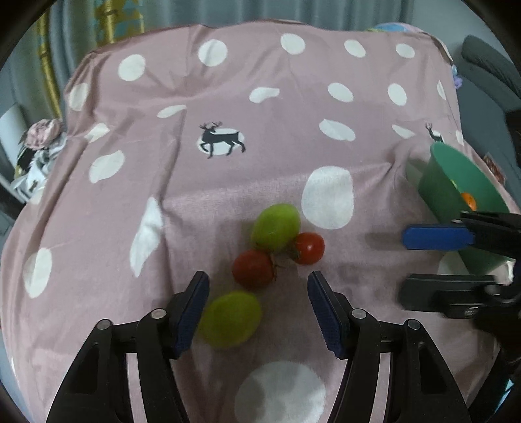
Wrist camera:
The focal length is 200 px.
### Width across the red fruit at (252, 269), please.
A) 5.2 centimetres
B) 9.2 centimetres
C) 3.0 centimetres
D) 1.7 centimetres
C) 3.0 centimetres

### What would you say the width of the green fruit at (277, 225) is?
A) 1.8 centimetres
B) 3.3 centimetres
B) 3.3 centimetres

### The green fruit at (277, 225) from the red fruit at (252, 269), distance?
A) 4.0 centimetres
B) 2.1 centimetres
A) 4.0 centimetres

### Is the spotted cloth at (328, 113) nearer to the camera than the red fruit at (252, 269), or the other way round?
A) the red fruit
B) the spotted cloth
A) the red fruit

